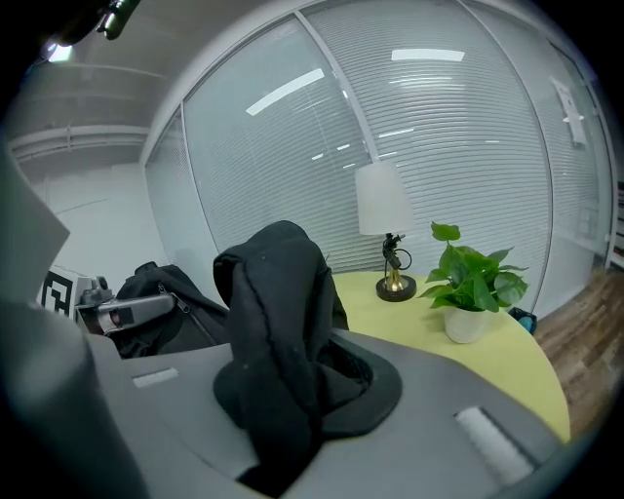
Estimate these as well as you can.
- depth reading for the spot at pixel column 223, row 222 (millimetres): 879
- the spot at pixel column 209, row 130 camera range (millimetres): 703
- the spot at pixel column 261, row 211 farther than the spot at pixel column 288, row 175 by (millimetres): 103
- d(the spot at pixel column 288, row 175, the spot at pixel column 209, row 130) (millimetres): 732
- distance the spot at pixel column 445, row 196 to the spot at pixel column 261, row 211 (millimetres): 891
